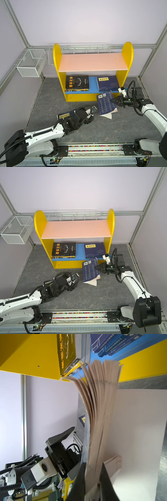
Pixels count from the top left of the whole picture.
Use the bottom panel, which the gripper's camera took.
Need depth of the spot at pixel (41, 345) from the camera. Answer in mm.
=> 377
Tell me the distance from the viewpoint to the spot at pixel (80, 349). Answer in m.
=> 0.221
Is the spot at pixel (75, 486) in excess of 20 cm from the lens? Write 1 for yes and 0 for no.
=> 0
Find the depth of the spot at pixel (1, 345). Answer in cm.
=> 33.8
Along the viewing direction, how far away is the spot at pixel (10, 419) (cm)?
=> 69.7
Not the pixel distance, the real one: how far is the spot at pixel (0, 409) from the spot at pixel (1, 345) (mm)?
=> 458
